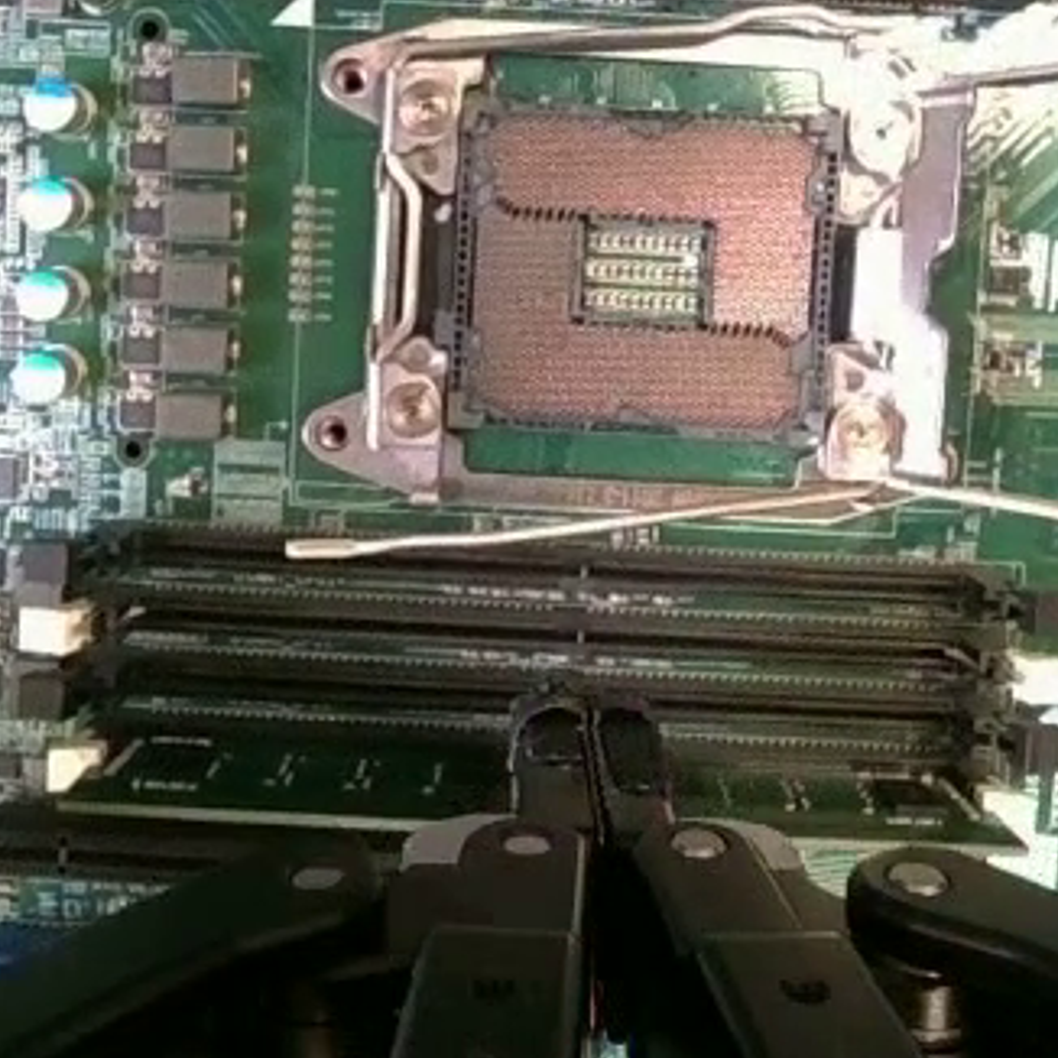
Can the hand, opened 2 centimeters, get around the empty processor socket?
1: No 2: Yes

1

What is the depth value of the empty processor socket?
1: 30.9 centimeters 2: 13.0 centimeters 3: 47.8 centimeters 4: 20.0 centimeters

4

